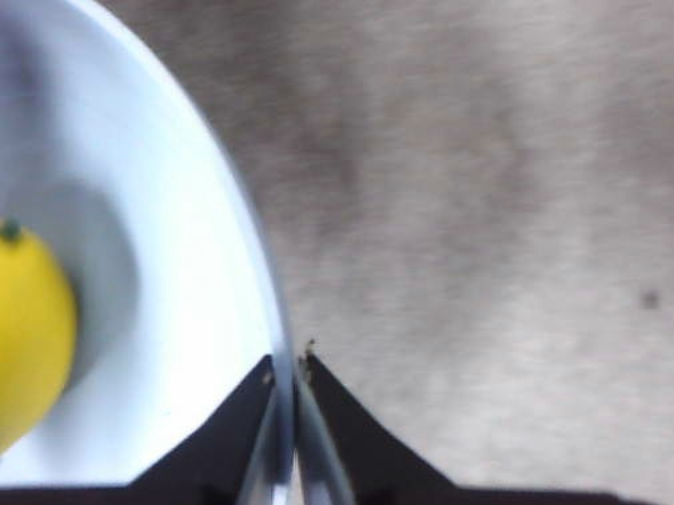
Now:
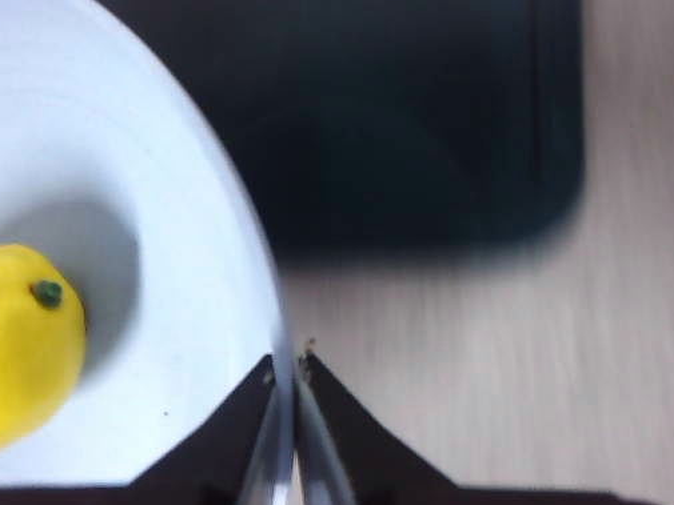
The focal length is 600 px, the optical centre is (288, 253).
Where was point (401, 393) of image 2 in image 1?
[409, 67]
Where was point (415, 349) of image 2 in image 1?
[432, 13]
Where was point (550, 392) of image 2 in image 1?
[578, 41]
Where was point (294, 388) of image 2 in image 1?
on the gripper
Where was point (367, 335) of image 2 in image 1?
[380, 3]
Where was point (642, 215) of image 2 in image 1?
out of view
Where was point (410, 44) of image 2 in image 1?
out of view
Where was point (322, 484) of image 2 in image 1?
on the gripper
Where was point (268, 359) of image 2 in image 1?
on the gripper
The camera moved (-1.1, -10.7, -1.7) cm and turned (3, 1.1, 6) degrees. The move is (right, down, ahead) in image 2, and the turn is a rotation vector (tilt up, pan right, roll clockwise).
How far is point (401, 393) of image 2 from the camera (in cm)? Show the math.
Match in image 1: (409, 67)
Lens distortion: small
Corrected for the turn = (409, 67) rotated by (-3, -1.1, -6) degrees = (377, 91)
Parallax in y = 91 − 393 = -302 px
Pixels from centre = 91 − 253 = -162 px
Depth = (focal length × move down − pixels from centre × move ahead) ÷ parallax = (600 × (-10.7) − (-162) × (-1.7)) ÷ (-302) = (-6420 − 275.4) ÷ (-302) = -6695.4 ÷ (-302) = 22.2 cm
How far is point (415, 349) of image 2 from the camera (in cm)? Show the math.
Match in image 1: (432, 13)
Lens distortion: small
Corrected for the turn = (432, 13) rotated by (-3, -1.1, -6) degrees = (394, 37)
Parallax in y = 37 − 349 = -312 px
Pixels from centre = 37 − 253 = -216 px
Depth = (focal length × move down − pixels from centre × move ahead) ÷ parallax = (600 × (-10.7) − (-216) × (-1.7)) ÷ (-312) = (-6420 − 367.2) ÷ (-312) = -6787.2 ÷ (-312) = 21.8 cm
